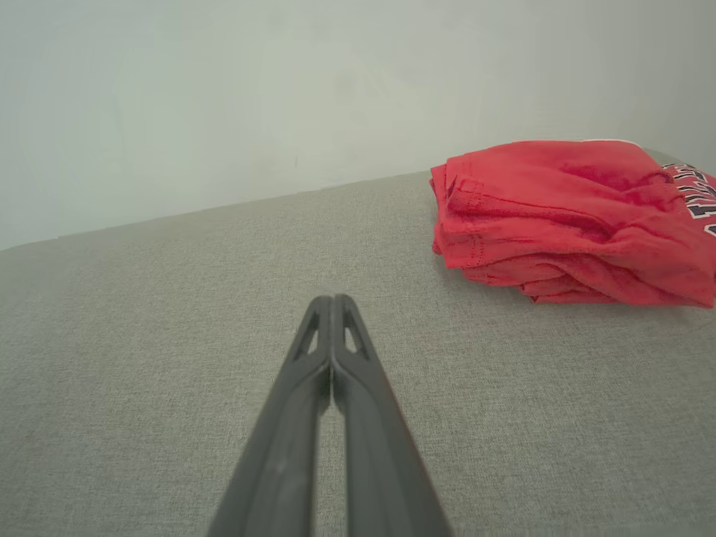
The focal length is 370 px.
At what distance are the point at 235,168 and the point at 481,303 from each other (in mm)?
536

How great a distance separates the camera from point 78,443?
0.704 feet

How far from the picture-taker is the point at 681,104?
583 mm

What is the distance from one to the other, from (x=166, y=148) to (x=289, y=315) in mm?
512

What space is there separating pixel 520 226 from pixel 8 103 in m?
0.810

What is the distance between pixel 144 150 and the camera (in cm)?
63.0

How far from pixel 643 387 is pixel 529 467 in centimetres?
8.0

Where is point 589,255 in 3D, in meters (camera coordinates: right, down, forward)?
(0.130, -0.007, 0.209)

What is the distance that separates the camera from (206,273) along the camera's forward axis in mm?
341

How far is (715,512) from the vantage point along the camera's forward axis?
141 millimetres

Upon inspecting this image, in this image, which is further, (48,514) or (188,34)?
(188,34)

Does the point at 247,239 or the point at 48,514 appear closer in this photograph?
the point at 48,514

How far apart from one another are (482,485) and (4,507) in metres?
0.273

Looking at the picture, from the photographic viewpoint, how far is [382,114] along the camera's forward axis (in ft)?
1.975

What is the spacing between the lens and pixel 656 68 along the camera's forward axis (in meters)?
0.560

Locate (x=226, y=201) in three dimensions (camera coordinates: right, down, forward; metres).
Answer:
(-0.246, -0.126, 0.680)

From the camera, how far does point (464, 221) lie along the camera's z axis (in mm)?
236

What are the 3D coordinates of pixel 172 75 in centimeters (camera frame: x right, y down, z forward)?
(-28.8, -29.9, 57.1)

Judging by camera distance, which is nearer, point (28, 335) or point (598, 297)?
point (598, 297)

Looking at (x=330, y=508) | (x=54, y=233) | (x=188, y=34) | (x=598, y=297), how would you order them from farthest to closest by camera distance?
(x=54, y=233) → (x=188, y=34) → (x=598, y=297) → (x=330, y=508)

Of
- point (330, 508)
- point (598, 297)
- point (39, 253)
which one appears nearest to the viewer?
point (330, 508)

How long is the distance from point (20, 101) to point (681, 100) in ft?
3.479

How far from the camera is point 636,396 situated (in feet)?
0.618
